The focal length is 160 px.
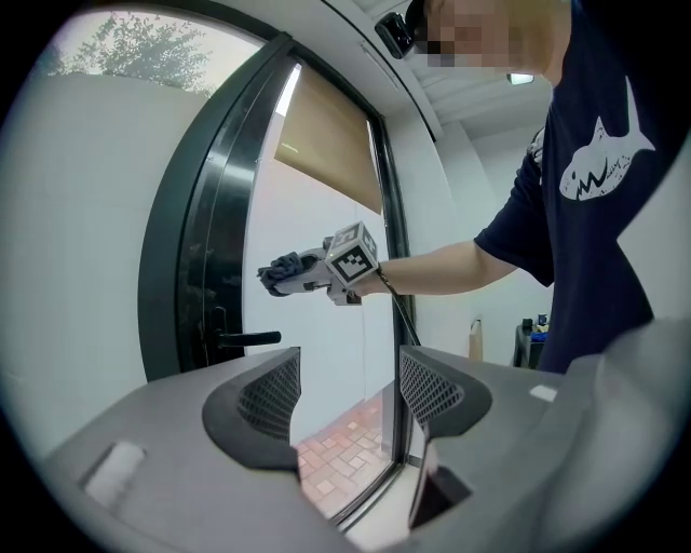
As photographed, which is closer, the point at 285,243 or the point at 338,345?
the point at 285,243

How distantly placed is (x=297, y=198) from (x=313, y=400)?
0.61 metres

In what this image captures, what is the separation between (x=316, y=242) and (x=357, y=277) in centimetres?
28.8

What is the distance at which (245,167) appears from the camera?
1.086 ft

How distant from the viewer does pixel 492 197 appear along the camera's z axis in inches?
34.85

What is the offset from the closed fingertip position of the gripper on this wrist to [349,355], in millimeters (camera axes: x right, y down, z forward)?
(-4, 228, 419)

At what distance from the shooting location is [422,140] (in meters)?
0.85

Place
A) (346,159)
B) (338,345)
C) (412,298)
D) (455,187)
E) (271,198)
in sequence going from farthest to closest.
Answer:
1. (455,187)
2. (412,298)
3. (346,159)
4. (338,345)
5. (271,198)

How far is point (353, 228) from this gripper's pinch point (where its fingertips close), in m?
0.20

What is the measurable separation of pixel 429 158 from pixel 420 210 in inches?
14.74

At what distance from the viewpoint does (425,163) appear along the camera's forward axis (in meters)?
0.84

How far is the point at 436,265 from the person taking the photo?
27.8 cm

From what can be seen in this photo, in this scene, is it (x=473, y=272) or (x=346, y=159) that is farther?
(x=346, y=159)

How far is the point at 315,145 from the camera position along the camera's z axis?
525 mm

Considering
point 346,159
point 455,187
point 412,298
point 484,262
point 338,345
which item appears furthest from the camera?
point 455,187

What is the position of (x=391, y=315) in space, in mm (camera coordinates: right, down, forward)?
(215, 205, 780)

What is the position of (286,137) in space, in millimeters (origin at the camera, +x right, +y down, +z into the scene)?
(-207, -464, 436)

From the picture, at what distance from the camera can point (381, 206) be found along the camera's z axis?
0.83m

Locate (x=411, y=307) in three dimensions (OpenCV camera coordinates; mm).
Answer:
(336, 172, 817)

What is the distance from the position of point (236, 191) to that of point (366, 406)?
851 millimetres

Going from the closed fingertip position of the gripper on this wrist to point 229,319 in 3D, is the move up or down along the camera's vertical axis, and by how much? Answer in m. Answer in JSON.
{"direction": "down", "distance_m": 0.035}

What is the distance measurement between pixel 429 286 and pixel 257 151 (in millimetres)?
555

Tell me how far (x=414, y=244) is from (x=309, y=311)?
26.60 inches

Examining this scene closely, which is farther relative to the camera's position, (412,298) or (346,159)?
(412,298)

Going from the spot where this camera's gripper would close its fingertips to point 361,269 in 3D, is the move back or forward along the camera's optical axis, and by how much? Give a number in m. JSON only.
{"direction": "forward", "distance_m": 0.142}

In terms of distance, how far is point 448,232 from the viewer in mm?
757

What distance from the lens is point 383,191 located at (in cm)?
87.6
